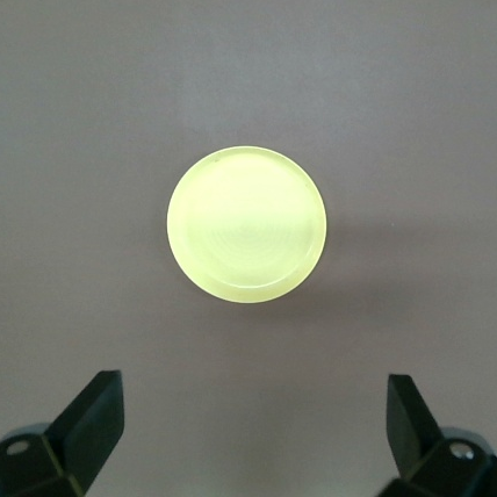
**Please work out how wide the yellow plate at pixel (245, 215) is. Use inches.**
Approximately 7.4 inches.

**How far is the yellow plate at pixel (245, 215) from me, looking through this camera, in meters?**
Close to 0.538 meters.

